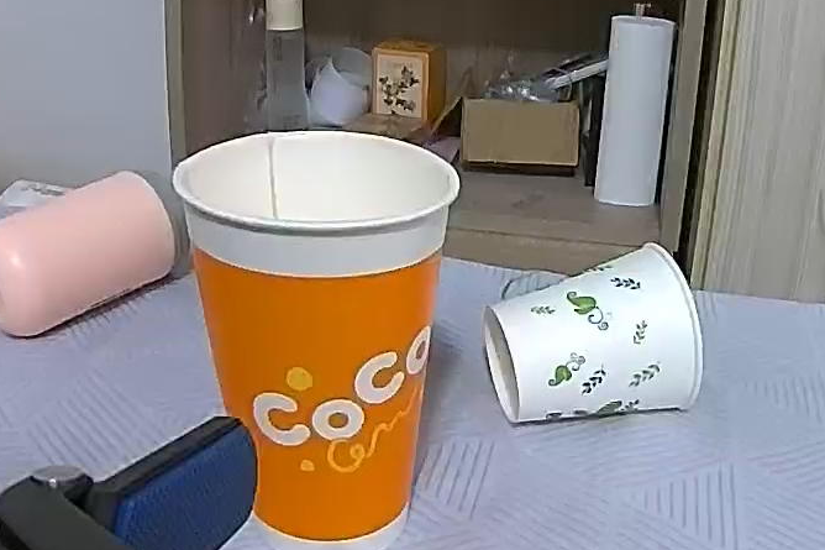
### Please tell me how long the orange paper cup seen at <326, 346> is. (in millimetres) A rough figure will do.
141 mm

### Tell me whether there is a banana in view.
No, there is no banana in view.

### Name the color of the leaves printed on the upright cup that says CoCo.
It has no leaves; they're on the other cup.

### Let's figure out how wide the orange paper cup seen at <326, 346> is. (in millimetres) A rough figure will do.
72 mm

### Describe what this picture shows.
Two paper cups, one upright and one on its side, sit on a patterned cloth with a pink cylindrical object nearby, a gripper finger at the lower left and a cluttered wooden shelf behind.

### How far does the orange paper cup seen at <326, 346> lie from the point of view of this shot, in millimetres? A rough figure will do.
263 mm

